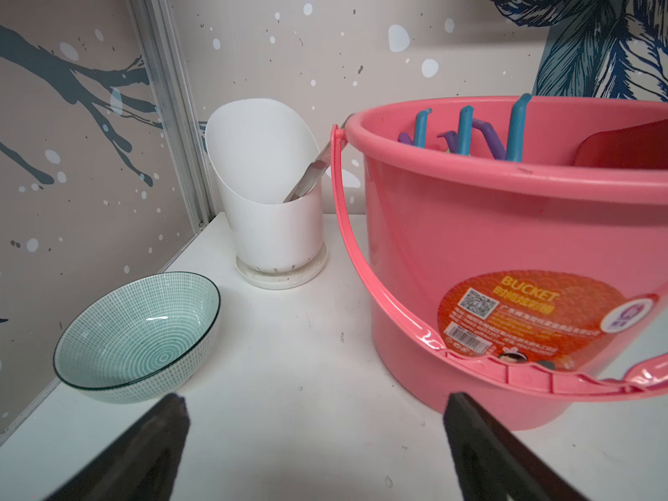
With the spot at (344, 426) set to zero depth, the spot at (622, 44) sits at 19.7 cm.
With the spot at (571, 409) set to zero depth, the spot at (515, 79) sits at 20.9 cm.
With the spot at (454, 438) set to zero depth, the spot at (133, 313) sits at 14.8 cm.
The spot at (342, 379) appears at a camera distance of 23.4 cm.
Measured in 3D, the distance from the spot at (571, 409) to the spot at (515, 79) is 41.3 cm.
